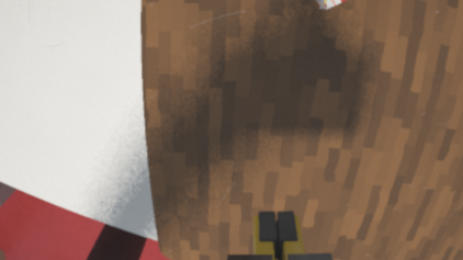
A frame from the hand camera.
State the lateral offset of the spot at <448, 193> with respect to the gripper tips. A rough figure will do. 18cm right.
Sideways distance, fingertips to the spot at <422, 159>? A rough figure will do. 14cm right.
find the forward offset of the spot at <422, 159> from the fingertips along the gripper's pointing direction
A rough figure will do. 10cm.
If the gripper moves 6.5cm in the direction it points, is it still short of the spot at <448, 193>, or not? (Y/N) Y.
